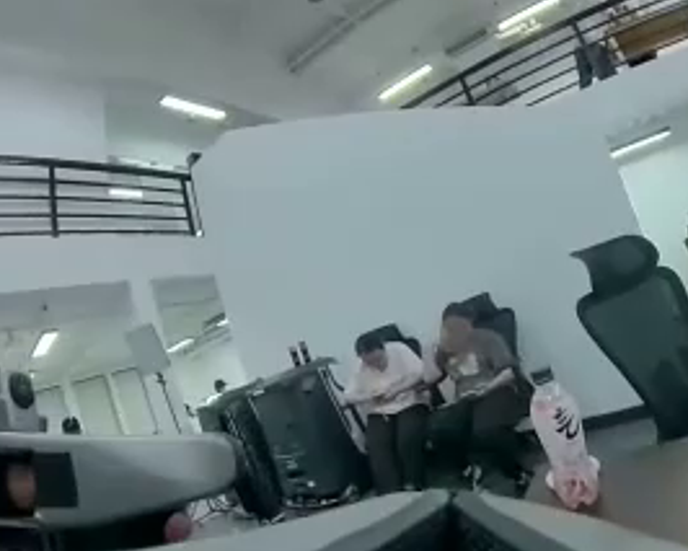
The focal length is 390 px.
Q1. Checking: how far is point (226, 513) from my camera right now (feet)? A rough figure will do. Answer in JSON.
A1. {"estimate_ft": 11}

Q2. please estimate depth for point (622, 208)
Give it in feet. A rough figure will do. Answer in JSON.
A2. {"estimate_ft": 7}

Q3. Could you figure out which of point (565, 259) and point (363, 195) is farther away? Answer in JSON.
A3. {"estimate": "point (363, 195)"}

